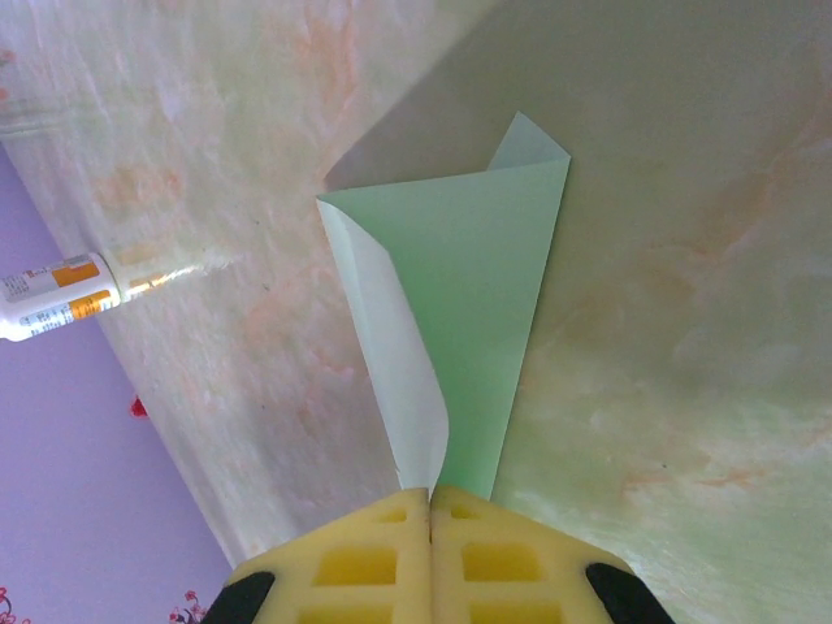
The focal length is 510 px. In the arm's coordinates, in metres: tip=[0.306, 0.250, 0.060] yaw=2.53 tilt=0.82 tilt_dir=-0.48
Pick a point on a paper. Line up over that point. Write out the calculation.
Paper: pixel (481, 299)
Where the gripper would land: (569, 394)
Offset right in the picture ≈ -0.018 m
Offset up in the picture ≈ 0.023 m
Picture right, in the arm's axes = (cos(yaw), sin(yaw)) = (cos(2.53), sin(2.53)) = (-0.819, 0.574)
Picture up, in the arm's axes = (-sin(yaw), cos(yaw)) = (-0.574, -0.819)
Move = offset right · picture right + offset up · picture up = -0.018 · (-0.819, 0.574) + 0.023 · (-0.574, -0.819) = (0.002, -0.029) m
Goal = tip + move = (0.306, 0.250) + (0.002, -0.029) = (0.308, 0.221) m
Distance to move = √(0.002² + (-0.029)²) = 0.029 m
Lined up to begin with (within 0.02 m)? 0.029 ≥ 0.02, so no
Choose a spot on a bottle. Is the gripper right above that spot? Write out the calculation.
Bottle: pixel (59, 297)
Where the gripper would land: (569, 394)
Offset right in the picture ≈ -0.419 m
Offset up in the picture ≈ -0.107 m, ignoring height (the point only appears above the landing spot because of the viewpoint)
Picture right, in the arm's axes = (cos(yaw), sin(yaw)) = (cos(2.53), sin(2.53)) = (-0.819, 0.574)
Picture up, in the arm's axes = (-sin(yaw), cos(yaw)) = (-0.574, -0.819)
Move = offset right · picture right + offset up · picture up = -0.419 · (-0.819, 0.574) + (-0.107) · (-0.574, -0.819) = (0.405, -0.153) m
Goal = tip + move = (0.306, 0.250) + (0.405, -0.153) = (0.711, 0.097) m
Distance to move = √(0.405² + (-0.153)²) = 0.433 m
Lined up (within 0.02 m)? 0.433 ≥ 0.02, so no
